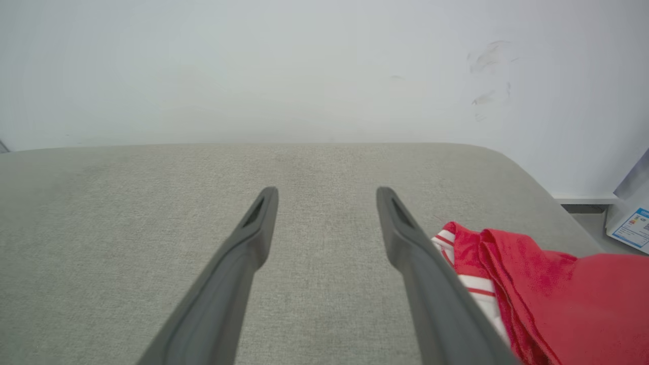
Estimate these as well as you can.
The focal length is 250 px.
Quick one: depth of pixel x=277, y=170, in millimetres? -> 369
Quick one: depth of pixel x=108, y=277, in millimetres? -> 229
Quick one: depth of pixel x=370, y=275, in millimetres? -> 230
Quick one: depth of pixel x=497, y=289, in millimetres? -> 193
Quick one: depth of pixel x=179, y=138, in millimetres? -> 671
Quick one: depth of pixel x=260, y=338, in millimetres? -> 189
